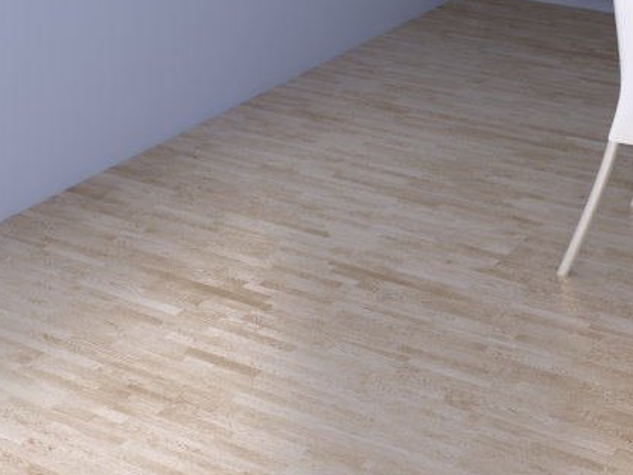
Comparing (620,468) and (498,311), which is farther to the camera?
(498,311)

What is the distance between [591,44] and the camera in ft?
16.2

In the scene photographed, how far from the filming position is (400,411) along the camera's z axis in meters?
2.76

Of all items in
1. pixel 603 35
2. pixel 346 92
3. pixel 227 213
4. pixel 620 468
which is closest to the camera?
pixel 620 468

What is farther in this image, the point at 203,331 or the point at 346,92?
the point at 346,92

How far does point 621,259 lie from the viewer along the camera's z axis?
336 centimetres

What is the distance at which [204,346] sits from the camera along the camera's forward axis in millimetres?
3019

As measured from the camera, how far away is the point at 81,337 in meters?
3.07

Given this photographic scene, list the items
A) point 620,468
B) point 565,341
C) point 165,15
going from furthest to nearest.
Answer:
point 165,15
point 565,341
point 620,468

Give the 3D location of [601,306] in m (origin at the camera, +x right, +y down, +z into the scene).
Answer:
(0.67, 0.16, 3.14)

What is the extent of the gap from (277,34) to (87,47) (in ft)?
3.05

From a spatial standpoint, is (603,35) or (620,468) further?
(603,35)

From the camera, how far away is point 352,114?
4325 millimetres

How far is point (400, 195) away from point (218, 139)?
701 millimetres

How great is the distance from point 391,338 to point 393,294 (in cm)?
21

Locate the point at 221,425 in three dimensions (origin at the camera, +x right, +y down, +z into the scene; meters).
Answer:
(-0.19, 0.38, 2.74)

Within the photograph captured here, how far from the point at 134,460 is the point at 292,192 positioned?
130cm

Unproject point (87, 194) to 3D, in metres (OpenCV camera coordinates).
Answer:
(-0.64, -0.12, 3.79)

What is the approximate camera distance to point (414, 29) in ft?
16.9

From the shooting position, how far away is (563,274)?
3.29 meters

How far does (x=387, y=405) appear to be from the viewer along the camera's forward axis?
9.14 ft

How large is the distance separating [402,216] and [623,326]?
0.77 m

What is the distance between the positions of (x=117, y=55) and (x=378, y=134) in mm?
838
